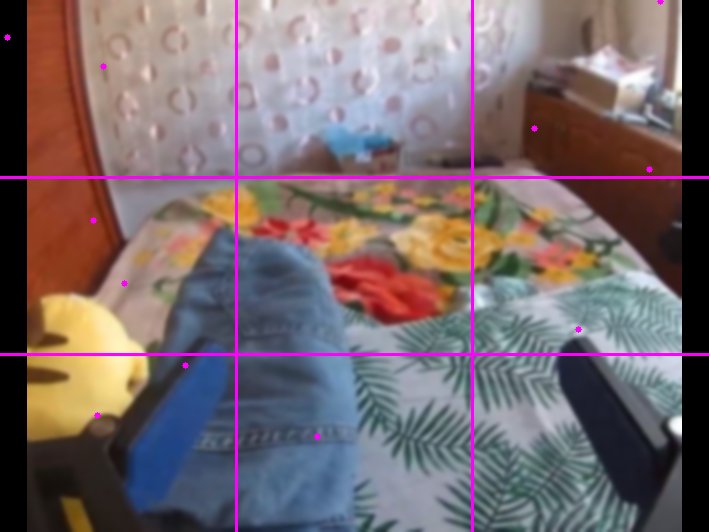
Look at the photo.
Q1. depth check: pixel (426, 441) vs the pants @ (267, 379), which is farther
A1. pixel (426, 441)

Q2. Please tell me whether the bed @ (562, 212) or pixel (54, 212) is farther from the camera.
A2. the bed @ (562, 212)

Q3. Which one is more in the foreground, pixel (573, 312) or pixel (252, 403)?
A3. pixel (252, 403)

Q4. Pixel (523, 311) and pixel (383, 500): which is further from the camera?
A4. pixel (523, 311)

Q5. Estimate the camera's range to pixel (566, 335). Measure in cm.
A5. 40.0 cm

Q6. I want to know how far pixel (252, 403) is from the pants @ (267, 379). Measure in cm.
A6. 2.0 cm

